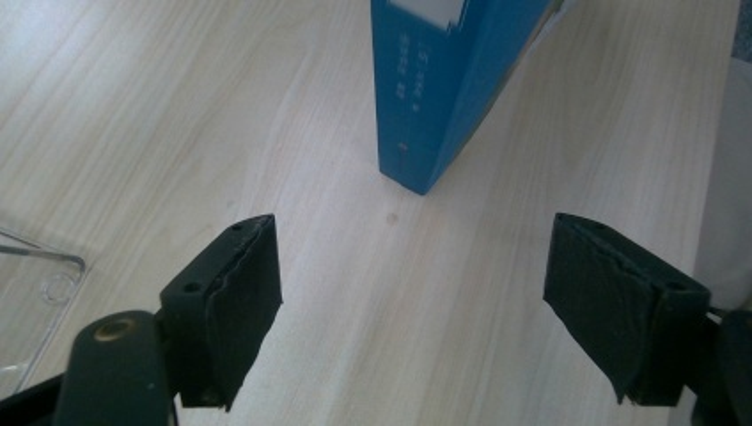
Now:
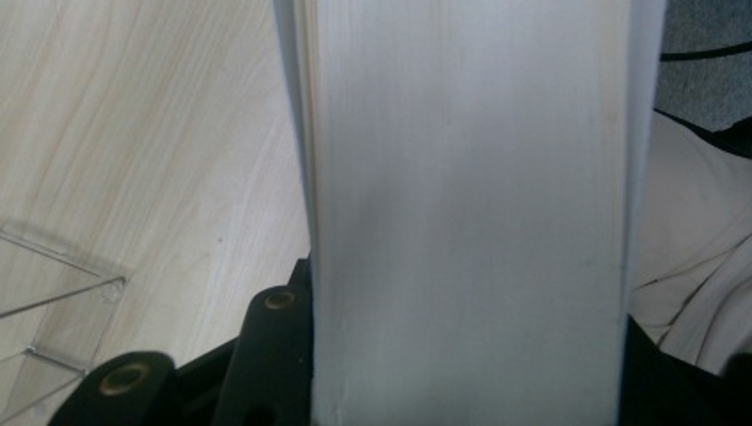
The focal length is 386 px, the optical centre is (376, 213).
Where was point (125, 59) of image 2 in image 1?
out of view
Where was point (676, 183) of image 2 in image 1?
out of view
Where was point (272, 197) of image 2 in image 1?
[304, 143]
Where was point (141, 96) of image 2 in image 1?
[140, 33]
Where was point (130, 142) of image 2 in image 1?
[119, 85]
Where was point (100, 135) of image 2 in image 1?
[81, 79]
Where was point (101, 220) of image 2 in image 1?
[66, 185]
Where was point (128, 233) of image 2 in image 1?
[100, 200]
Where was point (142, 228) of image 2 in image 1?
[121, 192]
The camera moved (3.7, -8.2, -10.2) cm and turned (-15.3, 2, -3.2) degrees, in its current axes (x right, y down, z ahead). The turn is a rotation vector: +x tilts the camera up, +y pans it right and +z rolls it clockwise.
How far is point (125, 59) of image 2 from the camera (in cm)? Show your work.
Same point in image 1: out of view, so can't triangulate
Estimated depth: about 28.5 cm
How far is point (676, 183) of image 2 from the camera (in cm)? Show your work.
Same point in image 1: out of view, so can't triangulate
Estimated depth: about 36.6 cm
